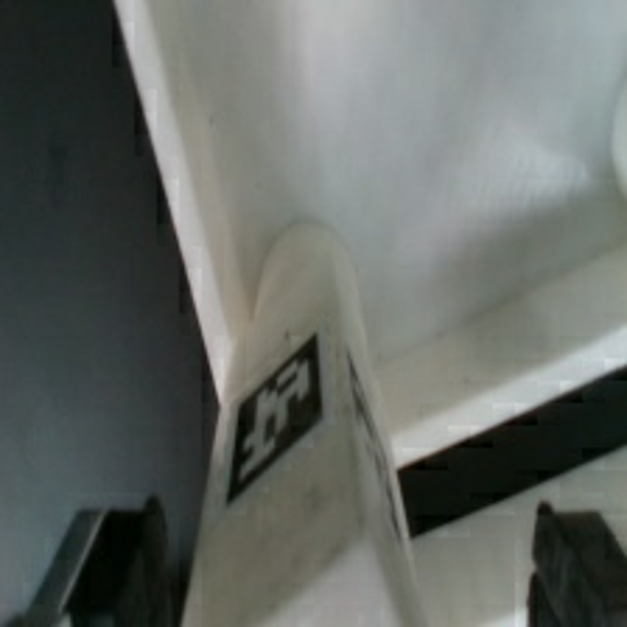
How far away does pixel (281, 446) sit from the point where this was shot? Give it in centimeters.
8.0 cm.
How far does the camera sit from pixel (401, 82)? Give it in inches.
5.2 in.
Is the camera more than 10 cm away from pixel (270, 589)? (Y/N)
N.
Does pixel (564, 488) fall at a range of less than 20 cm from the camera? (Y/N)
Y.
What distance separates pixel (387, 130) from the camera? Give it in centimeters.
13.6 cm.
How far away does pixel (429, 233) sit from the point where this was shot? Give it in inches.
5.6 in.
